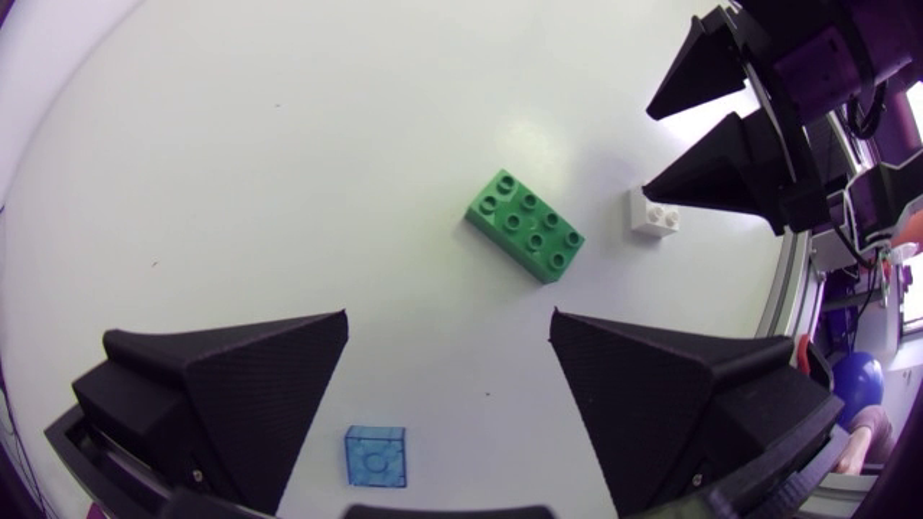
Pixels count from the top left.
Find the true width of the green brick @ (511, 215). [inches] I'd put it at 1.3 in.
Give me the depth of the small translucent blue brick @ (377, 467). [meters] I'd estimate 0.134 m.
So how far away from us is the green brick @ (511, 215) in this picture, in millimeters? Maybe 171 mm.
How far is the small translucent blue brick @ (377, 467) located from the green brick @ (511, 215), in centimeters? ~15.1 cm
